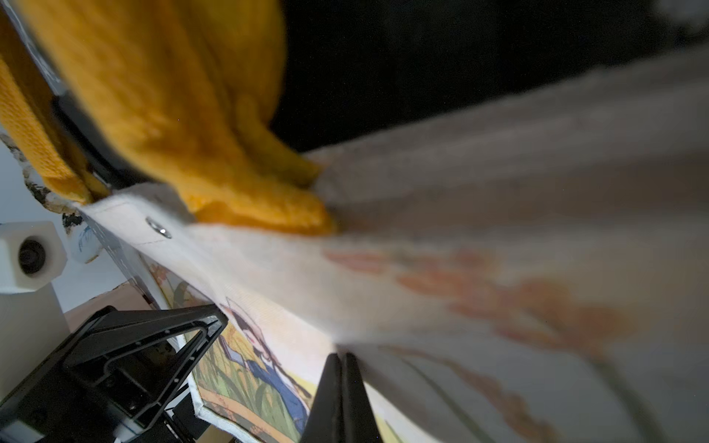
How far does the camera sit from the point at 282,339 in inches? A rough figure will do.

Depth: 5 in.

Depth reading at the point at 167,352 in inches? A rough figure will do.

Close to 7 in.

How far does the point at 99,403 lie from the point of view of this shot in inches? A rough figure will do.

6 in, roughly.

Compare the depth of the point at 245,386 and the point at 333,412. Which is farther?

The point at 245,386 is farther.

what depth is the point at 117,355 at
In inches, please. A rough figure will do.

I'd say 6 in.

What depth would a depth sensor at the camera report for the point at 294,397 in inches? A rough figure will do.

Approximately 6 in.

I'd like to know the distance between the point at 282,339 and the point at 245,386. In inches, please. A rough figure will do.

About 5 in.

